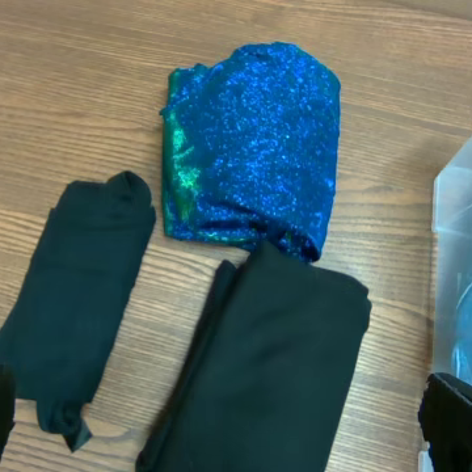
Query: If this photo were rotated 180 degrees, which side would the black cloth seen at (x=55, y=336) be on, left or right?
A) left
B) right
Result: B
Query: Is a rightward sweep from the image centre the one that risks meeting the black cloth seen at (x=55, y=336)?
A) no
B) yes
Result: A
